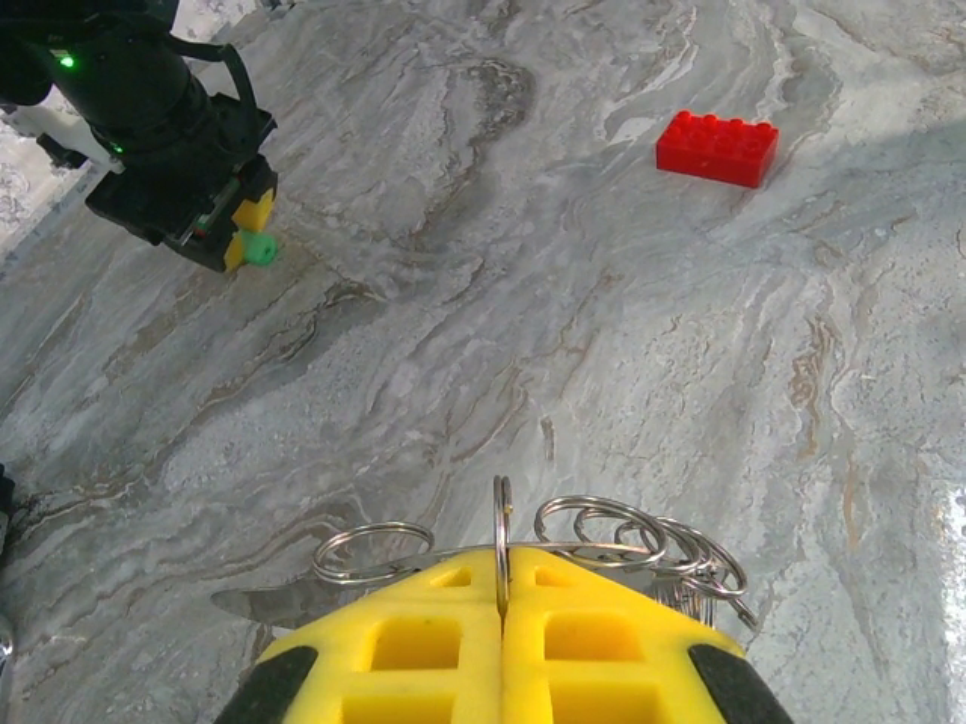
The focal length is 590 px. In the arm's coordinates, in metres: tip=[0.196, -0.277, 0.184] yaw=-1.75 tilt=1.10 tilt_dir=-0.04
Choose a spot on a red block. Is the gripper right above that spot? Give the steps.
Red block: at (732, 151)
Where the gripper would land: (611, 709)
Gap right in the picture ≈ 0.104 m
Gap up in the picture ≈ 0.278 m
Picture right, in the arm's axes = (cos(yaw), sin(yaw)) = (cos(-1.75), sin(-1.75)) = (-0.178, -0.984)
Picture up, in the arm's axes = (-sin(yaw), cos(yaw)) = (0.984, -0.178)
Move = gap right × picture right + gap up × picture up = 0.104 × (-0.178, -0.984) + 0.278 × (0.984, -0.178) = (0.255, -0.152) m
Target = tip + move = (0.196, -0.277) + (0.255, -0.152) = (0.451, -0.429) m
Length of the move = √(0.255² + (-0.152)²) = 0.297 m
Lined up (within 0.02 m)? 0.297 ≥ 0.02, so no
